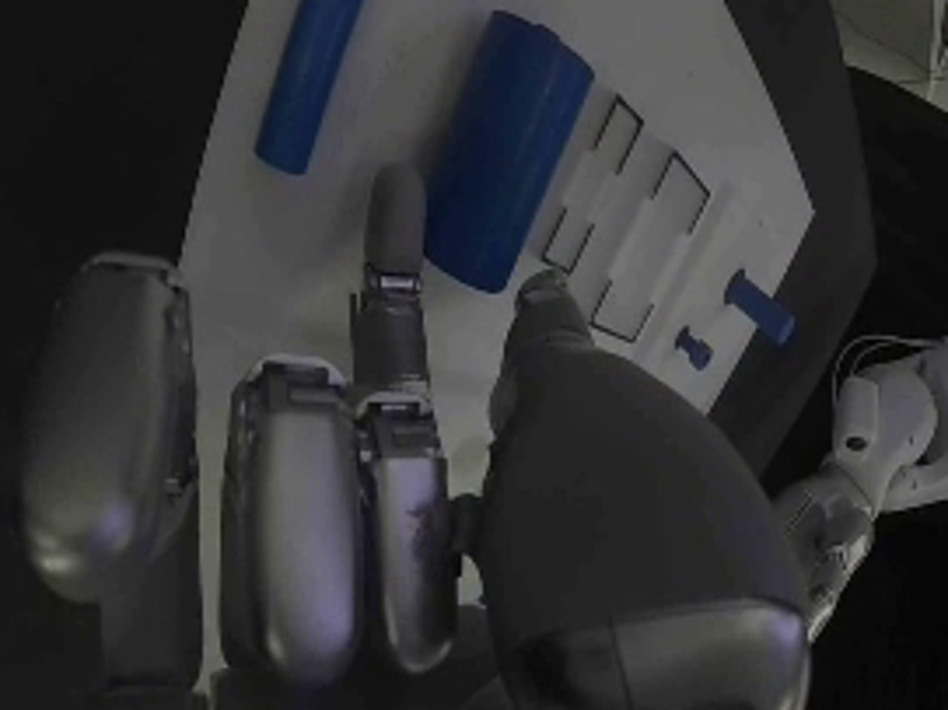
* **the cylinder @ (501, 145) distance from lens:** 12.0 cm.
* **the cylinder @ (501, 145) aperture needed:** 3.0 cm.
